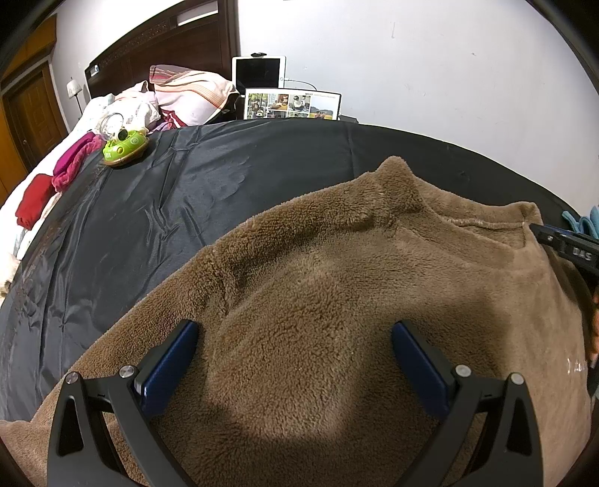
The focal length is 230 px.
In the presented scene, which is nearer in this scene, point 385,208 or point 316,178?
point 385,208

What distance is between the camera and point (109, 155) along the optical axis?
20.5 cm

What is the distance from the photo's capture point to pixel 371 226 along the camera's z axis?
0.129 metres

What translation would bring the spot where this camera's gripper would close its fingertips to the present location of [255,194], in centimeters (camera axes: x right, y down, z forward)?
(-3.1, -8.3, 4.6)

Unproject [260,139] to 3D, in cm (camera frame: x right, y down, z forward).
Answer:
(-3.8, -13.0, 23.2)

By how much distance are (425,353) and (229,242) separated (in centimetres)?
9.9

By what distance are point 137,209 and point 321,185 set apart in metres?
0.166

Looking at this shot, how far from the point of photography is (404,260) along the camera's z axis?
0.119 meters

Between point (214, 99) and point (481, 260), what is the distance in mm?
874

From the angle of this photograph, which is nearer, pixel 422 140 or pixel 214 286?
pixel 214 286

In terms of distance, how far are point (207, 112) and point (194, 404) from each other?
0.864m

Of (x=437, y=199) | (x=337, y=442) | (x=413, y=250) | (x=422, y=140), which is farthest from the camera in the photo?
(x=422, y=140)

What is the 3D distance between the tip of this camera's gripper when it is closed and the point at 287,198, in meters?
0.090

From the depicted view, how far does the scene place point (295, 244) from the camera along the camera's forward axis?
4.70 inches

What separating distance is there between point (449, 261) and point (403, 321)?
5.8cm

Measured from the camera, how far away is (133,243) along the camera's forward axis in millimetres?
148

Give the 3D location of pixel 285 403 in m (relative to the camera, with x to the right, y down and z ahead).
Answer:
(-0.004, 0.059, 0.079)

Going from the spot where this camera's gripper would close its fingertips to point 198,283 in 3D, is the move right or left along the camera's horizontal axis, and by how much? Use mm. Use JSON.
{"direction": "left", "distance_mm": 46}

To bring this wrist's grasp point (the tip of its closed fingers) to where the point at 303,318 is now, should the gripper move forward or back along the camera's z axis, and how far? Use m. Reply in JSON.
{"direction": "back", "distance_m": 0.032}

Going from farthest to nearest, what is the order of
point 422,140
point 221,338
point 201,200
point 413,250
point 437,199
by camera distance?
point 422,140 → point 201,200 → point 437,199 → point 413,250 → point 221,338

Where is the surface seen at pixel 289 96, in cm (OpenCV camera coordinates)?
(-1.6, -45.6, 54.8)

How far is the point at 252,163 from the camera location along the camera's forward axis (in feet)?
0.665

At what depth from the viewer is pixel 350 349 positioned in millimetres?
93

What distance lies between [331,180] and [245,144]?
0.358 feet

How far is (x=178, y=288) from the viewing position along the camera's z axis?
0.100 metres

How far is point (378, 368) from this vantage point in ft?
0.290

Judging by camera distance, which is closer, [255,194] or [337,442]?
[337,442]
